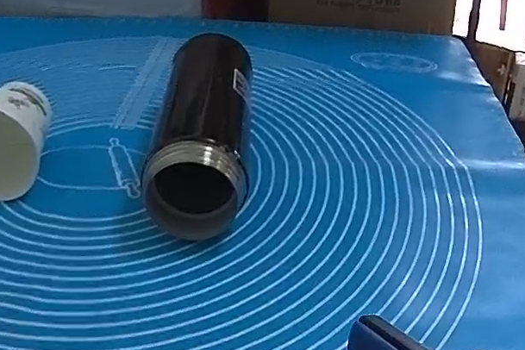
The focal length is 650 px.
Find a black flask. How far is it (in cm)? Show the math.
Pixel: (202, 129)
Endpoints: (154, 134), (245, 138)
Apparent span = √((245 - 154)² + (138 - 134)²) = 91 px
True span ≈ 5.5 cm
Distance = focal length × true span / apparent span = 650 × 5.5 / 91 = 39.3 cm
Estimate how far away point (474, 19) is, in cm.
74.5
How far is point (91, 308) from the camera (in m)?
0.338
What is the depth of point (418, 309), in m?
0.324
